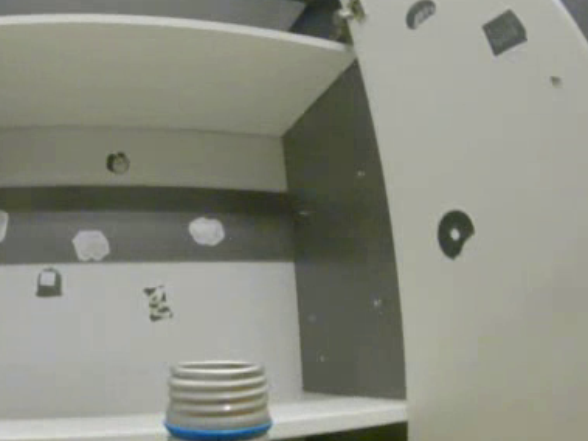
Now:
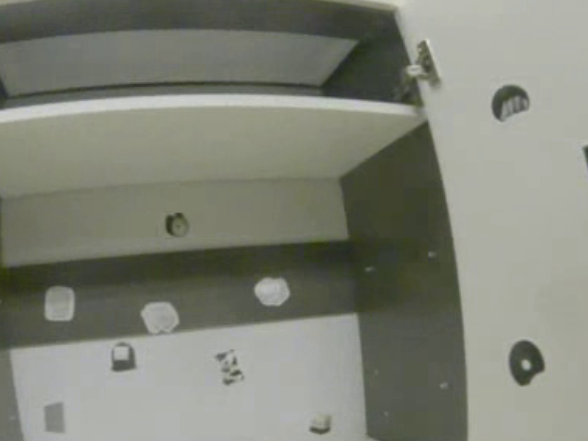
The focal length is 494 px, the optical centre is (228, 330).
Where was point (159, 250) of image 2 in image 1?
[98, 183]
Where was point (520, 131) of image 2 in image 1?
[429, 31]
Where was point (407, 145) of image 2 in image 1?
[340, 86]
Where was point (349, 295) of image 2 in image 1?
[286, 244]
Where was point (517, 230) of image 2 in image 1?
[434, 115]
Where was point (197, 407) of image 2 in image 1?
[120, 341]
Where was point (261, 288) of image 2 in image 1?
[195, 226]
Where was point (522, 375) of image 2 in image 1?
[451, 246]
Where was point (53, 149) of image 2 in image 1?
[11, 69]
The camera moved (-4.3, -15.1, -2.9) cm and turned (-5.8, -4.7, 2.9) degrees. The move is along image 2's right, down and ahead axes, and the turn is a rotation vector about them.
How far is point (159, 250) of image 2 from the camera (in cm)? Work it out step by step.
Same point in image 1: (98, 183)
Lens distortion: too large to triangulate
Estimated depth: about 62.2 cm
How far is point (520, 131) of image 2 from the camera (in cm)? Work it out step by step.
Same point in image 1: (429, 31)
Lens distortion: too large to triangulate
Estimated depth: about 30.5 cm
